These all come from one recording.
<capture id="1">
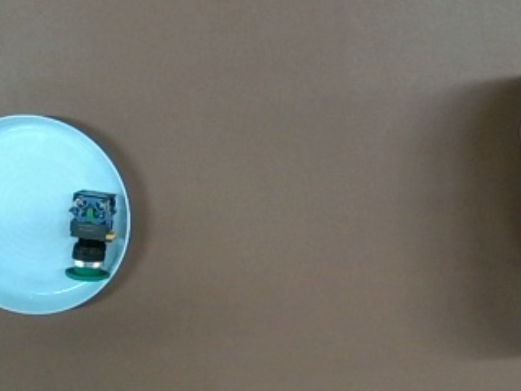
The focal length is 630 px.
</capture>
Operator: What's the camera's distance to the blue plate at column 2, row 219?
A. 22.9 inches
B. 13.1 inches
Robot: A. 22.9 inches
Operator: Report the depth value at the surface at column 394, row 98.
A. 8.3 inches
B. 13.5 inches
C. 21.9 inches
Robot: C. 21.9 inches
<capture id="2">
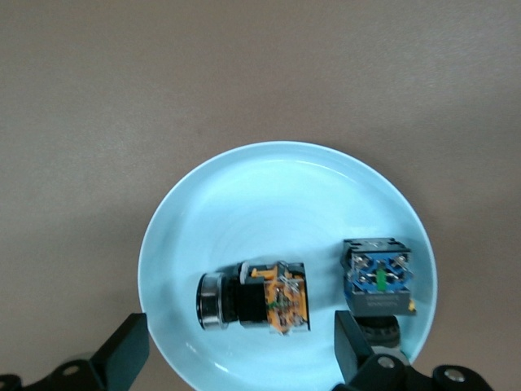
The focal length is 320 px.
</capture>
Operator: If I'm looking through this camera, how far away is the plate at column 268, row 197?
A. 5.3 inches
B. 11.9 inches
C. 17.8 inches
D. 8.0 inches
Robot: D. 8.0 inches
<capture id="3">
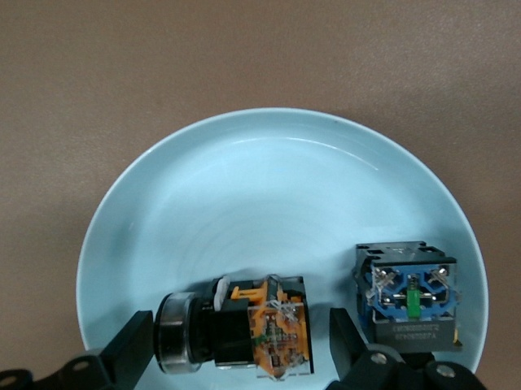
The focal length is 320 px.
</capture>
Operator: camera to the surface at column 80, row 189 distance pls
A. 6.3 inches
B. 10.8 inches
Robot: A. 6.3 inches
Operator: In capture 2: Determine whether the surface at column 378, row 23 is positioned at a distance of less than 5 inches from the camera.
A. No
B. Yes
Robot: A. No
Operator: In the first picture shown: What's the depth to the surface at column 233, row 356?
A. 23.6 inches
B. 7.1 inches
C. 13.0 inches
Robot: A. 23.6 inches
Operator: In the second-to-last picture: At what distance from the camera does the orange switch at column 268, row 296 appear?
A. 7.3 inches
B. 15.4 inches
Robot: A. 7.3 inches
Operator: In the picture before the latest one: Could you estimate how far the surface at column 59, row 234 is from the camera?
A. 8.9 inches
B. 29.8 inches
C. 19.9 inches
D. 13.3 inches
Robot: A. 8.9 inches
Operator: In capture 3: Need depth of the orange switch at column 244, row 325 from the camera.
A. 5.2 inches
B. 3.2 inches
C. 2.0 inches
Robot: A. 5.2 inches
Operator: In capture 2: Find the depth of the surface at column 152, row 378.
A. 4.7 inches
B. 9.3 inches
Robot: B. 9.3 inches
